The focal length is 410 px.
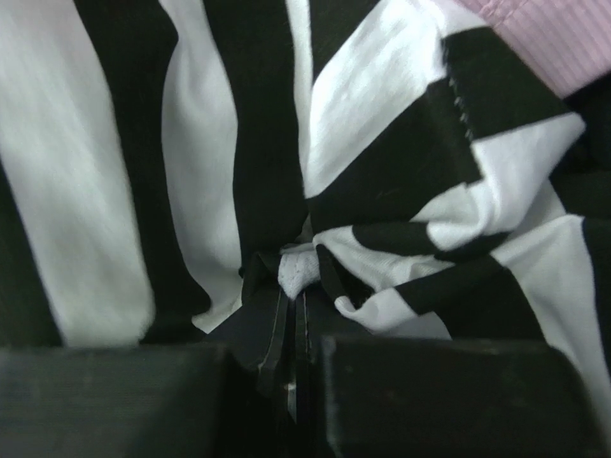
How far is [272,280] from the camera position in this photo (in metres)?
0.13

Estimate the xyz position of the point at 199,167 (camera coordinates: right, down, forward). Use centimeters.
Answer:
(-3.1, -1.8, 11.8)

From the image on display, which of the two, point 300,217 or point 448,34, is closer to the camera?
point 448,34

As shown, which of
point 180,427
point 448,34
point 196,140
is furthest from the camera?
point 196,140

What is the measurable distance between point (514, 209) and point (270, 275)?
68 millimetres

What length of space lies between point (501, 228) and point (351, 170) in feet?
0.12

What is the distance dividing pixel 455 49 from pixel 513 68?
1.3cm

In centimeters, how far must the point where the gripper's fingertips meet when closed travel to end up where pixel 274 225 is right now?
3.0

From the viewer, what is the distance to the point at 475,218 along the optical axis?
0.09 metres

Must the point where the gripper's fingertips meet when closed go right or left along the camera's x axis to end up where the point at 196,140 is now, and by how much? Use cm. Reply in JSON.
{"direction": "left", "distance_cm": 2.6}

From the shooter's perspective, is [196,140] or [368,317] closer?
[368,317]

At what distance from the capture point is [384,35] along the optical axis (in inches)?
3.24

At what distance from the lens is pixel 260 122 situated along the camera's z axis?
0.12m

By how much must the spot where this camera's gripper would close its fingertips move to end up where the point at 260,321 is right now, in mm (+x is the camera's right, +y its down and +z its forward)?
(-5, 4, -58)

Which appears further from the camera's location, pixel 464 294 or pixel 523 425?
pixel 464 294

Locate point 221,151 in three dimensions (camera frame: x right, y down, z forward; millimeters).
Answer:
(-24, -22, 118)

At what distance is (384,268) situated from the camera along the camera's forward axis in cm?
10.1

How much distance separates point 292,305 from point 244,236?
0.102ft

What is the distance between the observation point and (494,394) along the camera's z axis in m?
0.03

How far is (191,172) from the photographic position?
11.8 cm

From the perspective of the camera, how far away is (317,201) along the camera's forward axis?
109 mm

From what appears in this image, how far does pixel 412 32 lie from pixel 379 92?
0.01 meters

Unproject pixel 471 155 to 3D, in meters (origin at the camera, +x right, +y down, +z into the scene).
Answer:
(0.032, -0.014, 0.081)

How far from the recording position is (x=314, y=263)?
0.12 meters

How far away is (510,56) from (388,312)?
5.8cm

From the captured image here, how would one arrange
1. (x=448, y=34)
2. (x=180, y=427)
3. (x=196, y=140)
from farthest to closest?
(x=196, y=140), (x=448, y=34), (x=180, y=427)
